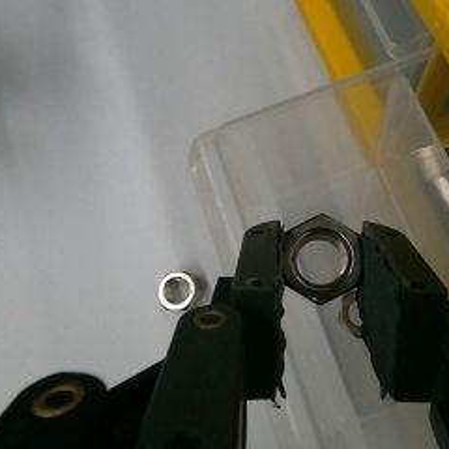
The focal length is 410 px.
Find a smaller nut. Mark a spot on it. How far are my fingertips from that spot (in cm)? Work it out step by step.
Where the fingertips would meet: at (312, 248), depth ~ 11.2 cm
Smaller nut: at (176, 290), depth ~ 22.9 cm
Forward = object depth - fingertip depth = 22.9 - 11.2 = 11.7 cm
Right of the fingertips ~ -6.7 cm
Down from the fingertips ~ 3.1 cm
Total distance = sqrt(forward**2 + right**2 + down**2) = sqrt(11.7**2 + (-6.7)**2 + 3.1**2) = 13.8 cm
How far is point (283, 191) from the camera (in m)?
0.242
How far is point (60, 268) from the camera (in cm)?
24.0
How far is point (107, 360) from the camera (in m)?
0.224
